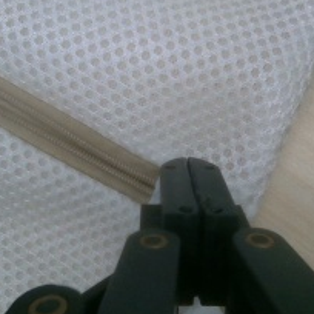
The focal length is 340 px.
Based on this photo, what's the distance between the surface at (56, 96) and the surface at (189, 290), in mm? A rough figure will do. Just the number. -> 81
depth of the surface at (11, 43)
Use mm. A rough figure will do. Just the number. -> 121
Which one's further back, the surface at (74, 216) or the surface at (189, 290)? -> surface at (74, 216)
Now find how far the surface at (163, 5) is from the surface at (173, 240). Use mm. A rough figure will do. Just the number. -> 90
